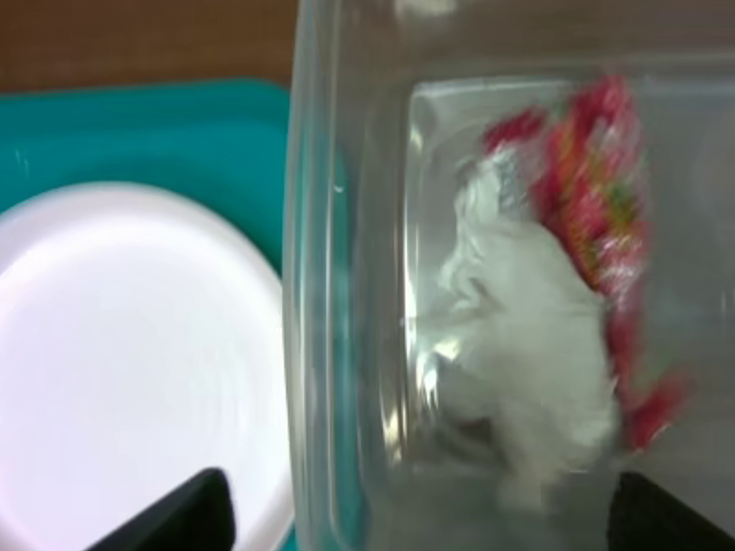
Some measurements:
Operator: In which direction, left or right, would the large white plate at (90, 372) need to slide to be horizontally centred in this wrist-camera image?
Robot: Right
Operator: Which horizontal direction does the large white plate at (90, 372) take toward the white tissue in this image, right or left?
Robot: Right
